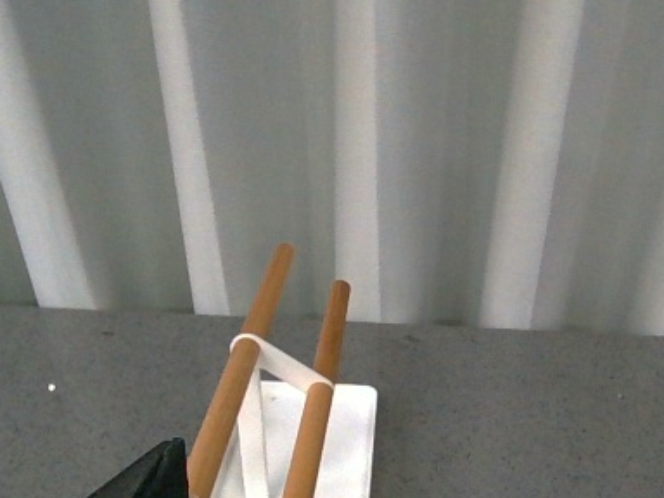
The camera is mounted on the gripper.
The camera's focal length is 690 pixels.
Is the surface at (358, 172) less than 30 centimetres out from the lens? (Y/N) N
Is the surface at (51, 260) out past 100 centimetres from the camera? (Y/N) N
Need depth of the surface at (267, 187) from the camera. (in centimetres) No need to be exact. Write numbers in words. sixty-five centimetres
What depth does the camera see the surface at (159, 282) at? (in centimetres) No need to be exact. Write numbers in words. seventy-four centimetres
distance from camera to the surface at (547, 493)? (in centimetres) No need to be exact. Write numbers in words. forty-six centimetres
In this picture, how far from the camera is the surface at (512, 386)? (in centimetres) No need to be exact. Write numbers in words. fifty-eight centimetres
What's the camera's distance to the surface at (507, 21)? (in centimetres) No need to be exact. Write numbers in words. fifty-six centimetres
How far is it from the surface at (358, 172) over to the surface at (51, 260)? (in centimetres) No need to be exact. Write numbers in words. thirty-one centimetres
